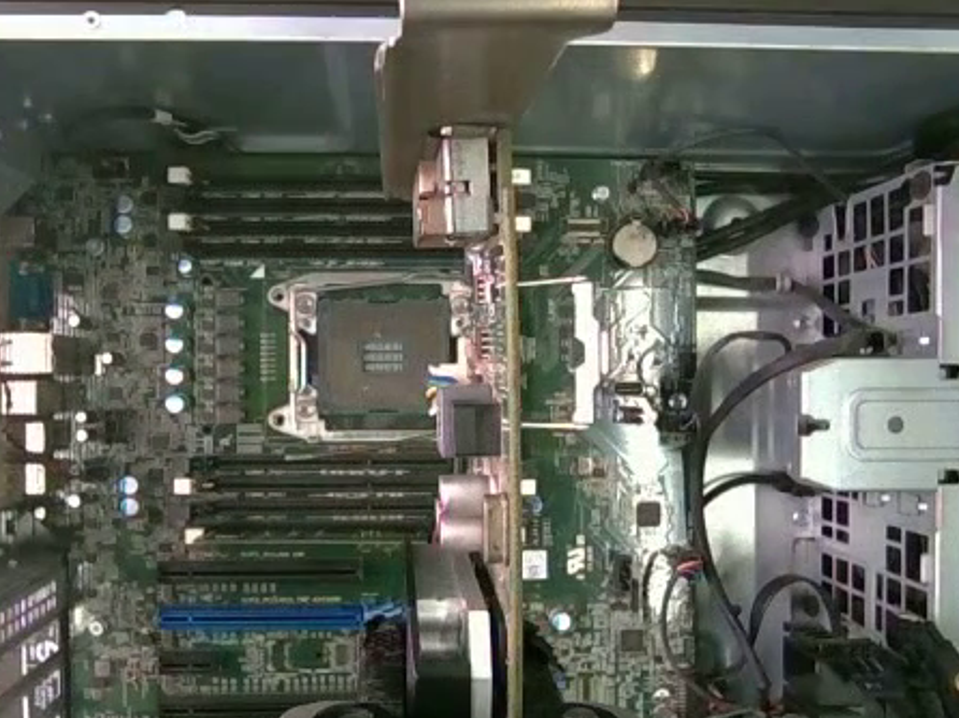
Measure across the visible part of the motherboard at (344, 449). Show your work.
Actual span ≈ 29.2 cm
Opposite edges: (24, 465), (684, 434)
Apparent span = √((684 - 24)² + (465 - 434)²) = 661 px
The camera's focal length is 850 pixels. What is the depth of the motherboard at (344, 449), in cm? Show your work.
Depth = focal length × actual span / apparent span = 850 × 29.2 / 661 = 37.5 cm
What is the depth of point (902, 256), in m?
0.33
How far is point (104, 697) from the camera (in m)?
0.38
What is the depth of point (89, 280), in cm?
37.7
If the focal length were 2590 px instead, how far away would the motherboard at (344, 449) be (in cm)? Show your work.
Depth = focal length × actual span / apparent span = 2590 × 29.2 / 661 = 114.4 cm
